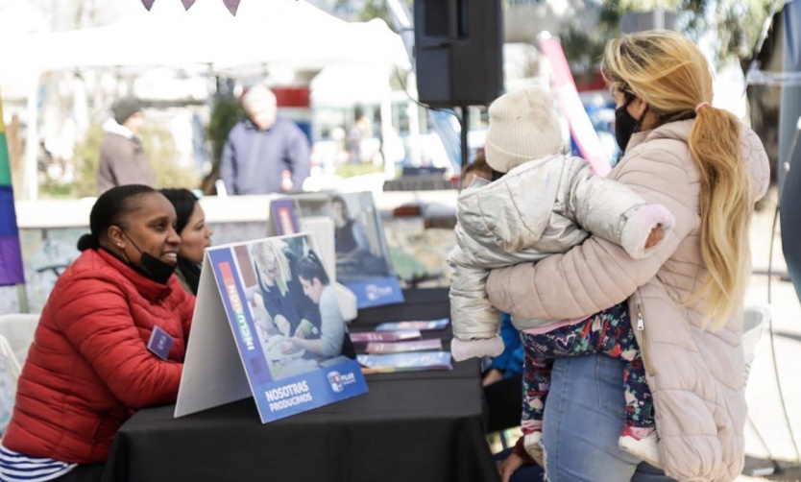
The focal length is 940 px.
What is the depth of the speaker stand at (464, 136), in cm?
527.3
